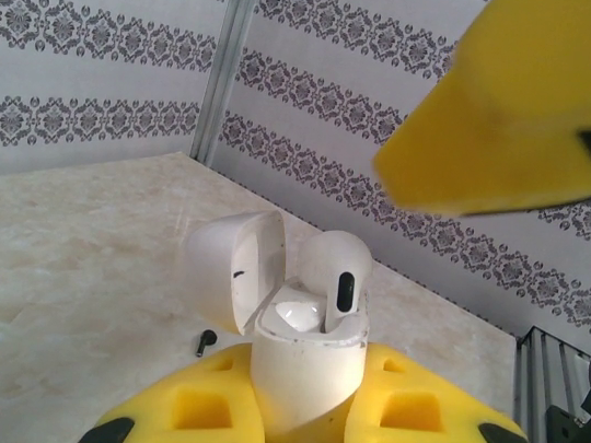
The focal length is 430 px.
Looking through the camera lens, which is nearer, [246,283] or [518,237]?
[246,283]

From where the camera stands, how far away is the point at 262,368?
0.072 meters

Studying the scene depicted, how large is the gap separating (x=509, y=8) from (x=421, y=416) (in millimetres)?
63

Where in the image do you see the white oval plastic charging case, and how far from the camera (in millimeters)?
(306,383), 69 millimeters

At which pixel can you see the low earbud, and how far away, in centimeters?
[292,310], 8.1 centimeters

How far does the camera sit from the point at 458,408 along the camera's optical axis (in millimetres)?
67

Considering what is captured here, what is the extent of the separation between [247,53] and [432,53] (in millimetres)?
365

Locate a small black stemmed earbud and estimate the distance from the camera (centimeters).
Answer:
(206, 339), 43.1 centimeters

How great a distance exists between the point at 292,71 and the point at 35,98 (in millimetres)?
440

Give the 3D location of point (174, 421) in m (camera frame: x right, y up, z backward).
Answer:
(-0.019, -0.032, -0.069)

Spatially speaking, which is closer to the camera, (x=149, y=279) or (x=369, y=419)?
(x=369, y=419)

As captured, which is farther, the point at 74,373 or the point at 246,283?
the point at 74,373

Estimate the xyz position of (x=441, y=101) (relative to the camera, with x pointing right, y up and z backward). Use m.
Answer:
(0.036, 0.030, -0.105)

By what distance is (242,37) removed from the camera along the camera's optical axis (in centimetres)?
85.2

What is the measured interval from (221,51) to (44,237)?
530 millimetres

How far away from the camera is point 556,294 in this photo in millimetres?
691

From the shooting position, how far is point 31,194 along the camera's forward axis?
570 millimetres

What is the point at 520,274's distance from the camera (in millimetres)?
710

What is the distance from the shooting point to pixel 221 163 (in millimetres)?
947

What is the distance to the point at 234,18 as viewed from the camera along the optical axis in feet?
2.736

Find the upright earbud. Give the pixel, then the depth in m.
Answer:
(339, 279), 0.085 m
